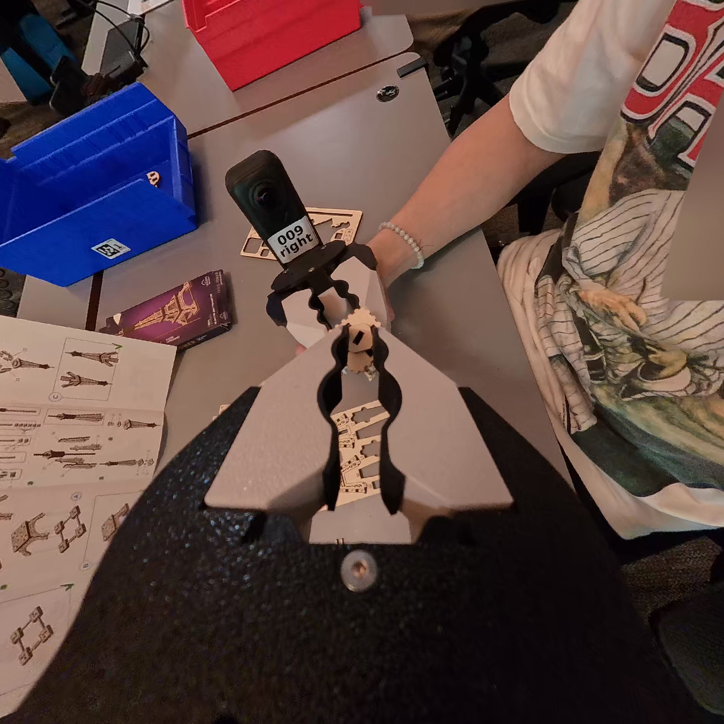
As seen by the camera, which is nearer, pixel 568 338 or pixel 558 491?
pixel 558 491

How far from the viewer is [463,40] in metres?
1.13

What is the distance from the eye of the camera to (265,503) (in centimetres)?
6.4

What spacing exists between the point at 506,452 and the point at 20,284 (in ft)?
8.74

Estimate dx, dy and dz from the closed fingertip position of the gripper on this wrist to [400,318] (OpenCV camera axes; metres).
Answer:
(0.045, -0.037, 0.206)

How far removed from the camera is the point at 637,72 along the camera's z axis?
23.3cm

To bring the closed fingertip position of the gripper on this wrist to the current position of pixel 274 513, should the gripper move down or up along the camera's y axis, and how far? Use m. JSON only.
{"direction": "down", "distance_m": 0.046}

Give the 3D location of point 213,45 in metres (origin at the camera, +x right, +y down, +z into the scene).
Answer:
(-0.248, -0.529, 0.508)

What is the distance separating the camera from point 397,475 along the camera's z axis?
0.07 metres

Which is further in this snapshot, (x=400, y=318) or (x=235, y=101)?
(x=235, y=101)

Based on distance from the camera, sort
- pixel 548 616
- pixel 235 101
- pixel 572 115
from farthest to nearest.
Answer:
pixel 235 101
pixel 572 115
pixel 548 616

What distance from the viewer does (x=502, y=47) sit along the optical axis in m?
1.40

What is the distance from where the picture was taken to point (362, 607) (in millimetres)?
46

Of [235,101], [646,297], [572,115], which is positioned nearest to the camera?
[646,297]

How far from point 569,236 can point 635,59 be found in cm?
14.8

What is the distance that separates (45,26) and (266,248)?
11.584ft

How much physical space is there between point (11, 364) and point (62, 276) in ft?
0.84

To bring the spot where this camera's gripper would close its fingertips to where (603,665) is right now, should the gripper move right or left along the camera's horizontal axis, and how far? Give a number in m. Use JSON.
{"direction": "right", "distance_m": 0.032}

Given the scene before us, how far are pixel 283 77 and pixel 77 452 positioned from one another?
0.67m

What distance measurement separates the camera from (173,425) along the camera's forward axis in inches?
15.30

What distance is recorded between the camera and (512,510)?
0.208 feet

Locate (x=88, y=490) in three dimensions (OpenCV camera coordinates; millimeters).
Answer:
(-297, 139, 329)

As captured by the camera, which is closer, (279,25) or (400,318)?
(400,318)

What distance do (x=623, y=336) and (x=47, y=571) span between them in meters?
0.57

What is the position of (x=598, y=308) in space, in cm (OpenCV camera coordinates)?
(21.8, -4.9, 27.9)

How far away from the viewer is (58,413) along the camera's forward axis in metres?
0.33

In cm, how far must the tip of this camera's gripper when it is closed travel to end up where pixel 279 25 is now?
66.6
